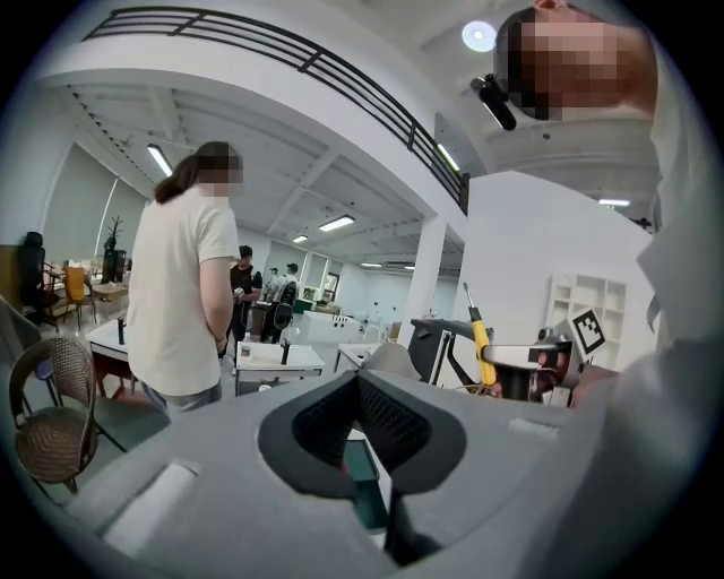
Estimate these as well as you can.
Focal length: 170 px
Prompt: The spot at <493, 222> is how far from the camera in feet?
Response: 7.0 ft

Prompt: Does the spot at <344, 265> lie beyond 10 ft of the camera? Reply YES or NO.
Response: YES

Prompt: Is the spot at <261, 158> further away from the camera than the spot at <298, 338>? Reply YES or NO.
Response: NO

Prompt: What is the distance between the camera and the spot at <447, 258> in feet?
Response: 13.1 ft

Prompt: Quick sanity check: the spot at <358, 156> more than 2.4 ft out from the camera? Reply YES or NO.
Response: YES

